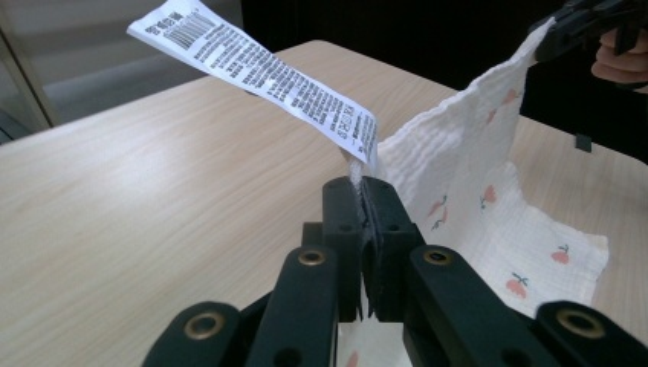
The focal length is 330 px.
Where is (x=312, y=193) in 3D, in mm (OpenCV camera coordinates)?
(-10, 11, 346)

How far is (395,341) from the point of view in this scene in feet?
0.767

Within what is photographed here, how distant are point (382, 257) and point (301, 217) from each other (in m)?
0.249

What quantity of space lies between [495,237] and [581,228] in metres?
0.108

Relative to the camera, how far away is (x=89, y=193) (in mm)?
315

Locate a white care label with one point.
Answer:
(252, 64)

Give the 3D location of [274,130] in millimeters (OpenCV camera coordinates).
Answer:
(-62, -67, 424)

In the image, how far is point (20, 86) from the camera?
1.127 m

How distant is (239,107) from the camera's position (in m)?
0.456

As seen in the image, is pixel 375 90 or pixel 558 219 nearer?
pixel 558 219

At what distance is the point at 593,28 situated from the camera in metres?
0.238

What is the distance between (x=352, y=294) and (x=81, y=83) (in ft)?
5.155

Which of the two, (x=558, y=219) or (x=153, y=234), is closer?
(x=153, y=234)

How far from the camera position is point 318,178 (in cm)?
36.6

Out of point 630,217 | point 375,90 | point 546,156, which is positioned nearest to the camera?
point 630,217

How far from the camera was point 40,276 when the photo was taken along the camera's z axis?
0.820ft

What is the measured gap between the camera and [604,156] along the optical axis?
1.519 ft
